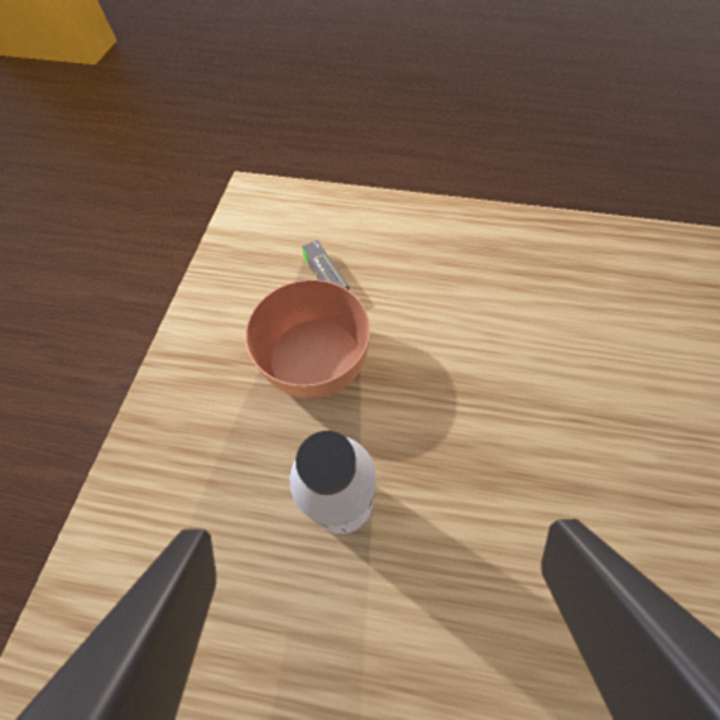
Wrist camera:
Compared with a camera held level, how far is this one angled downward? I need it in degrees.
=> 63
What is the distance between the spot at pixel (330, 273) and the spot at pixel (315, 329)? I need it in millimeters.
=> 63
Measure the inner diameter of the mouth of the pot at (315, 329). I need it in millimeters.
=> 107
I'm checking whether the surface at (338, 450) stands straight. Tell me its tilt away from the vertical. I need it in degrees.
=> 90
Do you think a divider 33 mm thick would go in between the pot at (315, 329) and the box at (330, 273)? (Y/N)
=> N
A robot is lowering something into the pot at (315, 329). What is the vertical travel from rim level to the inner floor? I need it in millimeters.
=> 52
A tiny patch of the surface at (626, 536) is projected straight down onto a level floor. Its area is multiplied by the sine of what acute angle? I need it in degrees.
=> 90
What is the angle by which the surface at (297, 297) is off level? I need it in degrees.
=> 83
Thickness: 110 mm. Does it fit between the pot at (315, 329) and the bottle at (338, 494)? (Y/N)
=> N
